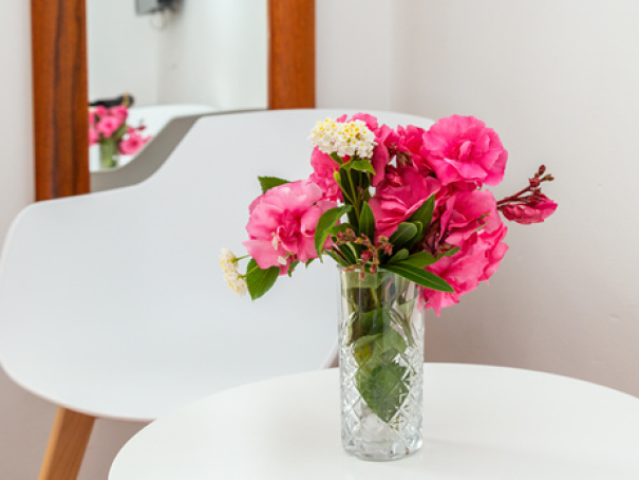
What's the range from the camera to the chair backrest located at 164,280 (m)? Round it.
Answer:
1.53 m
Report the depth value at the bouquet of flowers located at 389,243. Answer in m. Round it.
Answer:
0.93 m
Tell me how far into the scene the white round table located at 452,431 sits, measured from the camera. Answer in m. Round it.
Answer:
1.05 m
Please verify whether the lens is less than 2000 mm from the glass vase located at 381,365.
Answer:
yes
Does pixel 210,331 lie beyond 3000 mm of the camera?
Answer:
no
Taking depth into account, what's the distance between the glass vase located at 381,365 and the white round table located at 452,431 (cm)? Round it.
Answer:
12 cm
